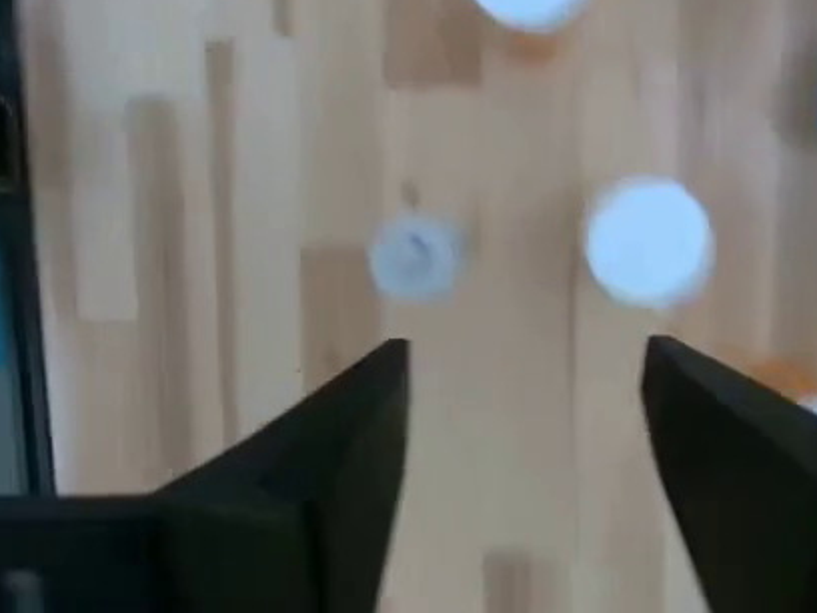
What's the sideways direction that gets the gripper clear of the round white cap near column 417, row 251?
right
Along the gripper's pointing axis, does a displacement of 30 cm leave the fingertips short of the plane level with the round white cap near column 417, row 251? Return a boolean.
false
